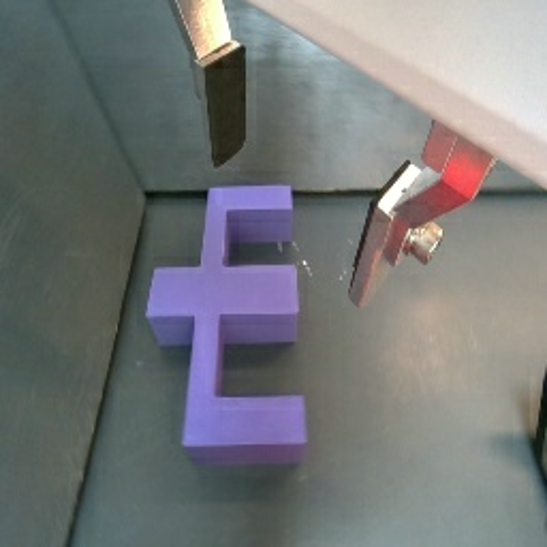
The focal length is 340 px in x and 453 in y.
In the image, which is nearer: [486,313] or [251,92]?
[486,313]

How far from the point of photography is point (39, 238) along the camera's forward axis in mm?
219

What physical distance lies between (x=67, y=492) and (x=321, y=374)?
161mm

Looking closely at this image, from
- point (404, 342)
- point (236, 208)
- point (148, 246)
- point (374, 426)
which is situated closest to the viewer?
point (374, 426)

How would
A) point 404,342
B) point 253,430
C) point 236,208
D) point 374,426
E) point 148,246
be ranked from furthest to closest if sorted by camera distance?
point 148,246 > point 236,208 > point 404,342 > point 374,426 > point 253,430

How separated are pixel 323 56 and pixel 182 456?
0.867 ft

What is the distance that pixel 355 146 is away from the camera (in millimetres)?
300

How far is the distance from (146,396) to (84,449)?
42 mm

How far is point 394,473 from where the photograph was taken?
0.659 ft

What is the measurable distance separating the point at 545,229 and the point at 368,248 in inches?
10.66

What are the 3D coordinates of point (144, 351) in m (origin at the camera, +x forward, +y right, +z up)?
(0.240, -0.088, -0.041)

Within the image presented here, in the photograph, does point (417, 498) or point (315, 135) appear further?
point (315, 135)

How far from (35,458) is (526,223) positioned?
390 mm

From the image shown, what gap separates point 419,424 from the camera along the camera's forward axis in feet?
0.70

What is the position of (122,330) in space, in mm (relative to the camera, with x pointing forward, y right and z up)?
(249, -108, -30)

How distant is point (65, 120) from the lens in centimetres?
26.2

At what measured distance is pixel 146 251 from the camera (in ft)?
0.93

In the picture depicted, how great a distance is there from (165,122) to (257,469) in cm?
23.2

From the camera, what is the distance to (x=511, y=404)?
8.63 inches

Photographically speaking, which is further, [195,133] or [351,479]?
[195,133]

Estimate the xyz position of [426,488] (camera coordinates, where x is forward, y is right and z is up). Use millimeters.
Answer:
(197, 94, -95)

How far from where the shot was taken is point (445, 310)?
0.830 feet

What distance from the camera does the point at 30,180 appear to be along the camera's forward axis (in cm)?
22.6
